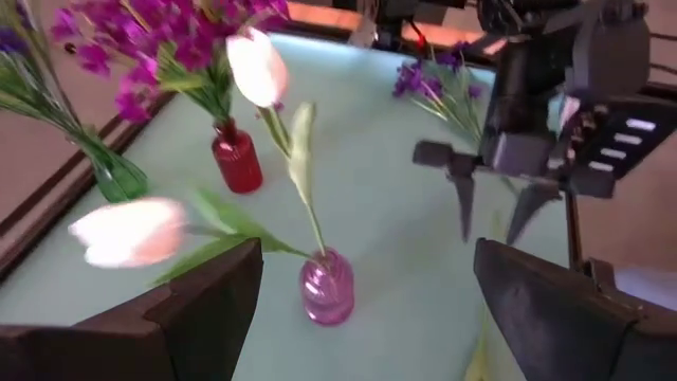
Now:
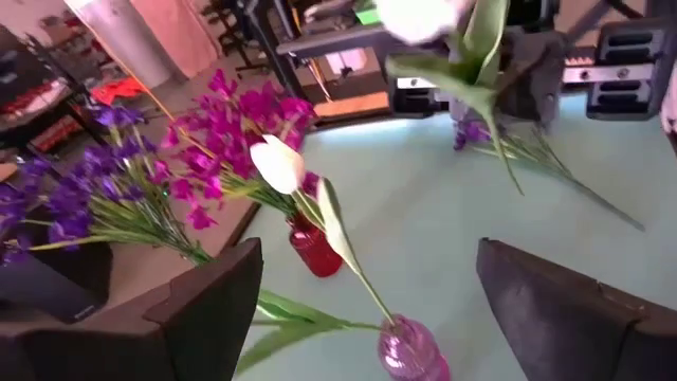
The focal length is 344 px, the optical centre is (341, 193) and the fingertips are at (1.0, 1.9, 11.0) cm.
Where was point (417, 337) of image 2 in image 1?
[342, 271]
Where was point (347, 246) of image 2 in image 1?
[305, 177]
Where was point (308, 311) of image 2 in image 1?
[255, 229]
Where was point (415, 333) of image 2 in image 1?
[341, 268]
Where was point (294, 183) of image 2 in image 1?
[271, 99]
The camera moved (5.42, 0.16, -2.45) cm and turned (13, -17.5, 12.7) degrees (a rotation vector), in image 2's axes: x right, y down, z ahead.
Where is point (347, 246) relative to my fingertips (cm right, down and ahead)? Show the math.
In image 1: (305, 177)
Lens distortion: small
Corrected for the turn = (305, 177) rotated by (-13, 17.5, -12.7) degrees = (417, 253)
Disparity in x = 417 - 347 = 70 px
Pixels from centre = 417 - 341 = 76 px
Depth = (focal length × move right - pixels from centre × move ahead) / disparity = (344 × 5.42 - 76 × (-2.45)) / 70 = (1864.48 - (-186.2)) / 70 = 2050.68 / 70 = 29.3 cm
Right of the camera = (x - centre x) × depth / focal length = (347 - 341) × 29.3 / 344 = 0.5 cm
Down from the camera = (y - centre y) × depth / focal length = (246 - 193) × 29.3 / 344 = 4.5 cm
From the fingertips = (right, down, depth) - fingertips = (0.5, 4.5, 29.3) - (1.0, 1.9, 11.0) = (-0.5, 2.6, 18.3) cm
Is that point where the fingertips would close? no
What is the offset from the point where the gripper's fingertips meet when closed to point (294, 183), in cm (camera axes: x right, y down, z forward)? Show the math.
In image 1: (271, 99)
Lens distortion: small
Corrected for the turn = (271, 99) rotated by (-13, 17.5, -12.7) degrees = (368, 186)
Disparity in x = 368 - 294 = 74 px
Pixels from centre = 368 - 341 = 27 px
Depth = (focal length × move right - pixels from centre × move ahead) / disparity = (344 × 5.42 - 27 × (-2.45)) / 74 = (1864.48 - (-66.15)) / 74 = 1930.63 / 74 = 26.1 cm
Right of the camera = (x - centre x) × depth / focal length = (294 - 341) × 26.1 / 344 = -3.6 cm
Down from the camera = (y - centre y) × depth / focal length = (183 - 193) × 26.1 / 344 = -0.8 cm
From the fingertips = (right, down, depth) - fingertips = (-3.6, -0.8, 26.1) - (1.0, 1.9, 11.0) = (-4.6, -2.7, 15.1) cm
Is that point where the fingertips would close? no
